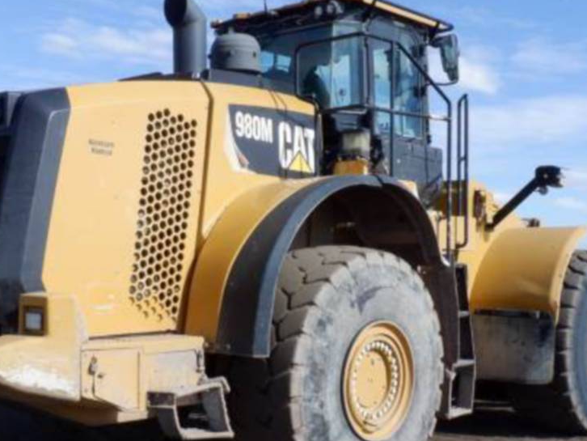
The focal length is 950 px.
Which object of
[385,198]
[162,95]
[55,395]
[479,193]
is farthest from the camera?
[479,193]

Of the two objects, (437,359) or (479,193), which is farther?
(479,193)

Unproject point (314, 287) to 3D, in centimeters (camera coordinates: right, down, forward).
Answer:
(11, 33, 471)

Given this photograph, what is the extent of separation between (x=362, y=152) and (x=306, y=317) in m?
1.63

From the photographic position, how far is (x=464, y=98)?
20.5 ft

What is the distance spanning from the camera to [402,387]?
5.30m

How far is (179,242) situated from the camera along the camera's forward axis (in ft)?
15.6

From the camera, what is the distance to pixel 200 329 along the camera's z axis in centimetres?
465

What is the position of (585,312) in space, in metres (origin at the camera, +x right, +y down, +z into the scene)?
(2.18, 0.69, 7.10)

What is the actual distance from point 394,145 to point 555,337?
5.98 feet

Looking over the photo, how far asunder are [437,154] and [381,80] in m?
0.82

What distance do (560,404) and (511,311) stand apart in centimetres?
78

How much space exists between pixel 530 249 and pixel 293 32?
2.36 meters

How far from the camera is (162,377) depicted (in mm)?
4317

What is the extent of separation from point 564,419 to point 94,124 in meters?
4.36

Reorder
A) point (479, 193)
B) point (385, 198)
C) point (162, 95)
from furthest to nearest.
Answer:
point (479, 193) > point (385, 198) > point (162, 95)

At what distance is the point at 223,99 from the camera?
16.6 feet

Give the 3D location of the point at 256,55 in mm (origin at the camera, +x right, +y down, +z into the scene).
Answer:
(-220, -975, 5715)

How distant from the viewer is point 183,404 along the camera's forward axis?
14.5 ft

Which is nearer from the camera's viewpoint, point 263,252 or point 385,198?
point 263,252

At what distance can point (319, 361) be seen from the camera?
4.66 m

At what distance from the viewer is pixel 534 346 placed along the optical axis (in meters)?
6.74

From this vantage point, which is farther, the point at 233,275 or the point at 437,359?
the point at 437,359
